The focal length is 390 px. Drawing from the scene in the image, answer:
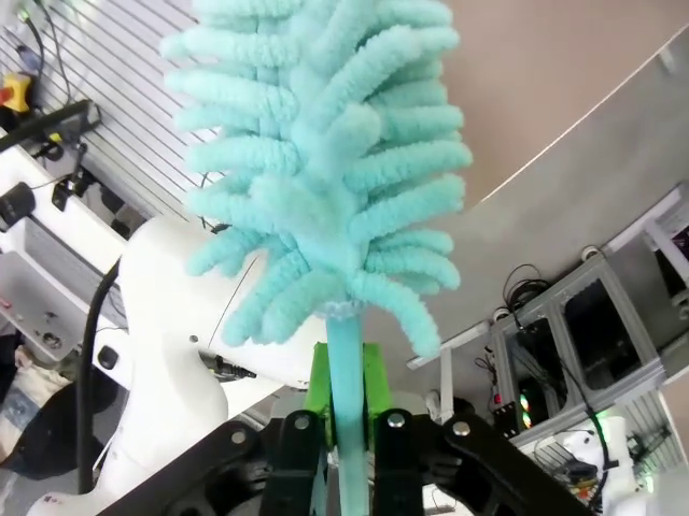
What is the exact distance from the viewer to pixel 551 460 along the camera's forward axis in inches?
44.67

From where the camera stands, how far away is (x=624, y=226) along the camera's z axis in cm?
130.5

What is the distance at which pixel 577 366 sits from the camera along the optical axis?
1125mm

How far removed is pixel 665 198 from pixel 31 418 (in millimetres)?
2731

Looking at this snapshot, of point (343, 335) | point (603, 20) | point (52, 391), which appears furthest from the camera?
point (52, 391)

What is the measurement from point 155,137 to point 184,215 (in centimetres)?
17.9

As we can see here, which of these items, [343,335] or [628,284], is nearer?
[343,335]

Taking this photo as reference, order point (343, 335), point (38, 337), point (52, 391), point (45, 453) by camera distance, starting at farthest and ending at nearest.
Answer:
point (52, 391) → point (45, 453) → point (38, 337) → point (343, 335)

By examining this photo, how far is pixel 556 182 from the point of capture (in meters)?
1.28

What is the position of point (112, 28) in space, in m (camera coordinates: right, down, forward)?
(-0.441, -0.457, 0.544)

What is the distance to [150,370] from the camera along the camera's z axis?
32.8 cm

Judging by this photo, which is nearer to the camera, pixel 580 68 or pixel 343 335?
pixel 343 335

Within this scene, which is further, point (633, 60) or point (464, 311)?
point (464, 311)

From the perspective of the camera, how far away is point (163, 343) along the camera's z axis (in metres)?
0.33

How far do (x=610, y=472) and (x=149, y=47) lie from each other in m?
1.55

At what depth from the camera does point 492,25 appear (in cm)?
36.1

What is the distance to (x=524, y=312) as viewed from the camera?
1.50 metres

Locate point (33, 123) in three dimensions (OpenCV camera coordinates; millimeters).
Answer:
(-475, -222, 428)

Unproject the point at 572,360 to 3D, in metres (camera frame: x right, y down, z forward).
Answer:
(0.793, 0.324, 1.154)

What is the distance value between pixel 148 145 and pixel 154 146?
0.02 metres

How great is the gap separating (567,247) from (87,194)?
5.429 ft

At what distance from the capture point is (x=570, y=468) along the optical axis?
111.4 cm

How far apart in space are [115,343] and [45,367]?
624 millimetres
